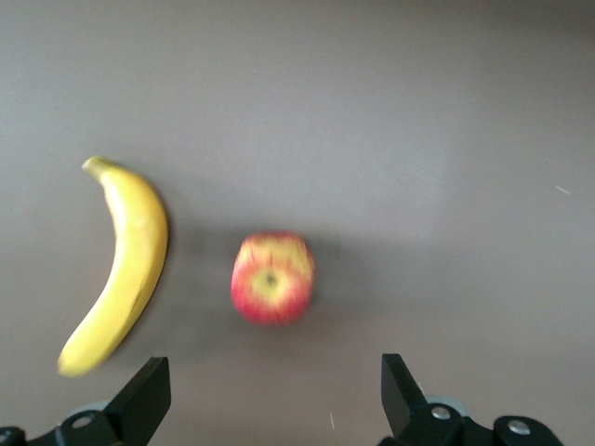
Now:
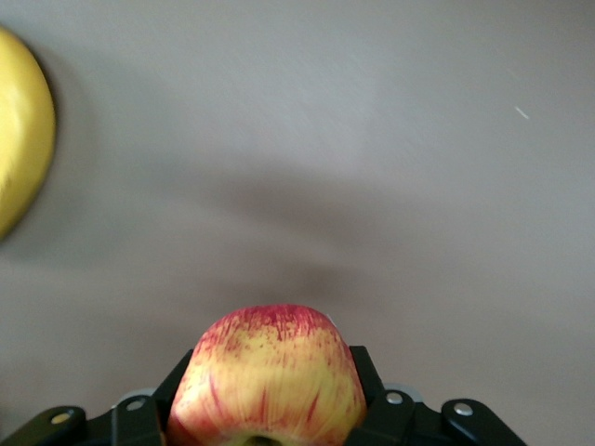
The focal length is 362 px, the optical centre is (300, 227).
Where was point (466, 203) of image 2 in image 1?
[520, 263]
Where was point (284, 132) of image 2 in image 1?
[361, 221]
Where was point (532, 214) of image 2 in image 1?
[578, 265]
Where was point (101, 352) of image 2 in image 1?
[207, 433]
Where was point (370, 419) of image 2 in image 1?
on the gripper
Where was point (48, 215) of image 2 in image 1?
[161, 310]
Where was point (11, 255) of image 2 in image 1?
[127, 350]
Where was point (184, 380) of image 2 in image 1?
on the gripper
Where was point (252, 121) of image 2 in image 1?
[334, 214]
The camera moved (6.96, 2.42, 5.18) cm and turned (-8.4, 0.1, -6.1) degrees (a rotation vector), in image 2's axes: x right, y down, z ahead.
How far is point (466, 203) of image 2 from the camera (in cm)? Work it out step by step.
Match in image 1: (520, 263)
Lens distortion: small
With the camera's turn undone = (520, 263) rotated by (8.4, -0.1, 6.1) degrees = (515, 233)
Disparity in x = 515 - 466 = 49 px
Pixels from centre = 515 - 300 = 215 px
Depth = (focal length * move right - pixels from centre * move ahead) / disparity = (362 * 6.96 - 215 * 5.18) / 49 = (2519.52 - 1113.7) / 49 = 1405.82 / 49 = 28.7 cm
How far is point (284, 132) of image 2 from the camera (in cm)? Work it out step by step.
Match in image 1: (361, 221)
Lens distortion: small
With the camera's turn undone = (361, 221) rotated by (8.4, -0.1, 6.1) degrees = (364, 174)
Disparity in x = 364 - 284 = 80 px
Pixels from centre = 364 - 300 = 64 px
Depth = (focal length * move right - pixels from centre * move ahead) / disparity = (362 * 6.96 - 64 * 5.18) / 80 = (2519.52 - 331.52) / 80 = 2188 / 80 = 27.4 cm
